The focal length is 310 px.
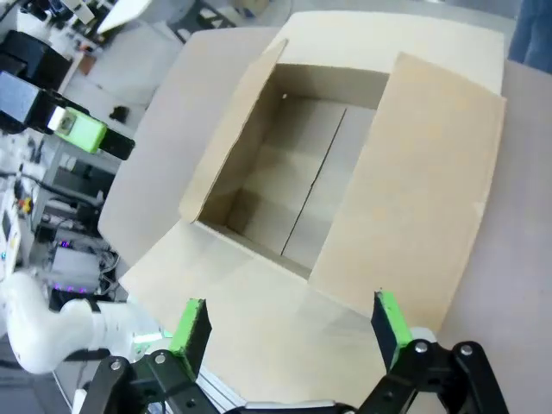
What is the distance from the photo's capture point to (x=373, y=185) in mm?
256

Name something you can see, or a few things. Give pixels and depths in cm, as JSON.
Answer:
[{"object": "box", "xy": [414, 172], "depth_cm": 25.0}]

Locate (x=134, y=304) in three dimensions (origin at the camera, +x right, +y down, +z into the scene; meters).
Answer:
(-0.367, 0.229, 0.705)

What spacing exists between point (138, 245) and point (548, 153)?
2.436 feet

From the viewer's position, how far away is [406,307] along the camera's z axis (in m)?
0.237

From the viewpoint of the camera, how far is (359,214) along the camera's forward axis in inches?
10.05

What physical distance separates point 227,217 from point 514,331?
0.444m

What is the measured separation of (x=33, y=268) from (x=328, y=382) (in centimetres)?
230.4

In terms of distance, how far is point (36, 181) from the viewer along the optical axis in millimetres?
1473

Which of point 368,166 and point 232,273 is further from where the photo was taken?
point 232,273

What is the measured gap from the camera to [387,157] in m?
0.256

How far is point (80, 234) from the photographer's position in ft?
6.425

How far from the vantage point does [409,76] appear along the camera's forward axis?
0.850 feet

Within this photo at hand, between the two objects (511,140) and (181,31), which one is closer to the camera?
(511,140)

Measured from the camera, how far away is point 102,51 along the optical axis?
3.599 meters

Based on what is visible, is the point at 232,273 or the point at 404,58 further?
the point at 232,273

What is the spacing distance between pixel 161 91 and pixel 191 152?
0.261 m

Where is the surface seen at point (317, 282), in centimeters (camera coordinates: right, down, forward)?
(3.1, 5.7, 25.5)
